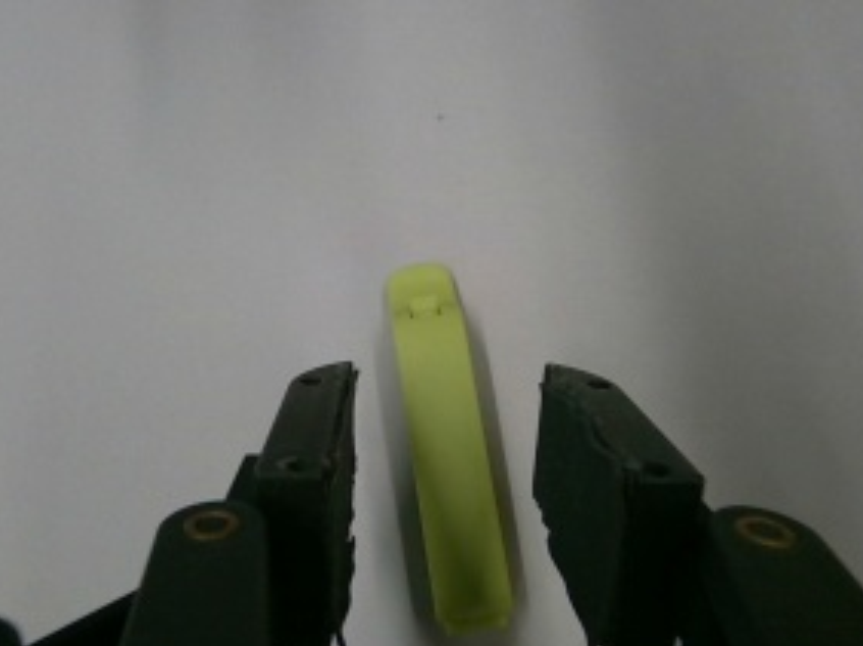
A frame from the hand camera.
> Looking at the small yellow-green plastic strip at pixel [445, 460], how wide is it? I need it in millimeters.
13
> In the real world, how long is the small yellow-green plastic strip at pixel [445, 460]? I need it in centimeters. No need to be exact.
7
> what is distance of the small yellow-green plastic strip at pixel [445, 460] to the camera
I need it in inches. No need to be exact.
5
